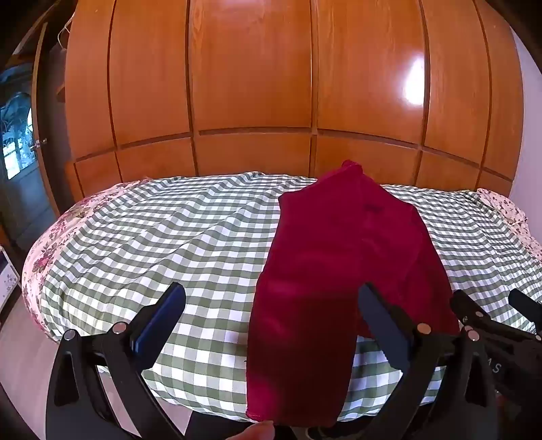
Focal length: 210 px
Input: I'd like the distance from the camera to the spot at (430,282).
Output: approx. 0.22m
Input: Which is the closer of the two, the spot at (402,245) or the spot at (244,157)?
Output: the spot at (402,245)
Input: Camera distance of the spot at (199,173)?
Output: approx. 0.70m
